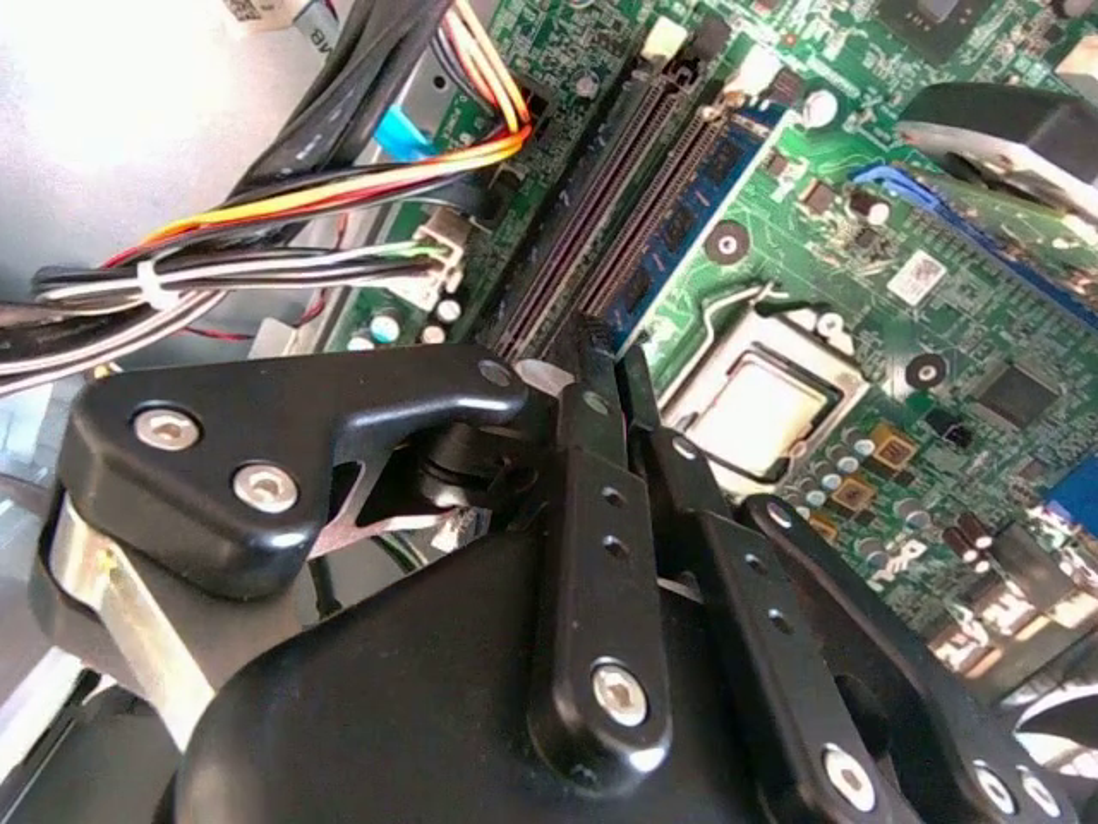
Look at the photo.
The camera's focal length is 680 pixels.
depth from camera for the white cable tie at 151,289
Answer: 12.9cm
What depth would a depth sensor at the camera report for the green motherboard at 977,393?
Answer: 20.3cm
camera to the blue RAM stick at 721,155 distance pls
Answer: 15.5cm
